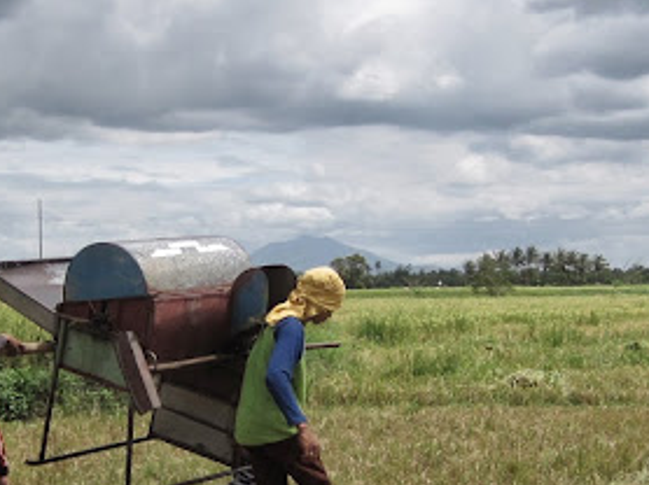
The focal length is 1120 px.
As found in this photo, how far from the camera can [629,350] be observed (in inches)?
734

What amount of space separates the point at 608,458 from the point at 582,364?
28.2ft

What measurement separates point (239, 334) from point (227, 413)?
523 millimetres

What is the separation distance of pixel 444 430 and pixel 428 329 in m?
12.8

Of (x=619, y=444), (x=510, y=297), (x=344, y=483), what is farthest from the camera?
(x=510, y=297)

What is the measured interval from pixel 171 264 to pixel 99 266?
0.35 meters

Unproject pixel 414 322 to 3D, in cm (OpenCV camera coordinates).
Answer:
(191, 174, 2399)

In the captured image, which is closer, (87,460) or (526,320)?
(87,460)

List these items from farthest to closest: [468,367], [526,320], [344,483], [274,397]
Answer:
[526,320]
[468,367]
[344,483]
[274,397]

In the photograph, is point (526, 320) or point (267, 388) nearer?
point (267, 388)

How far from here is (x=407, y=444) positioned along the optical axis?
9.31 meters

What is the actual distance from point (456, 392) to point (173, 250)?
853 centimetres

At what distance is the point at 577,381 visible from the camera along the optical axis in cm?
1454

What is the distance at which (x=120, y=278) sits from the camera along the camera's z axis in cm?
526

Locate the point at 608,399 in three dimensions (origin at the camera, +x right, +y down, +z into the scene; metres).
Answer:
(3.34, 1.87, 13.30)

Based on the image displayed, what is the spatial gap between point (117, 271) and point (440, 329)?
18299mm

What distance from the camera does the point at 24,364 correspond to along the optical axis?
1373cm

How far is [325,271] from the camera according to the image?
18.0 ft

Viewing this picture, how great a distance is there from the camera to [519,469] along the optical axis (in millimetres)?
8131

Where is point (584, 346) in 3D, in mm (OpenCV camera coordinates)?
(4547, 1846, 19811)

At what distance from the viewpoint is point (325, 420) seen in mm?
10991

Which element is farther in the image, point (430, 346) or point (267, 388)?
point (430, 346)

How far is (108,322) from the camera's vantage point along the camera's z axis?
5308mm
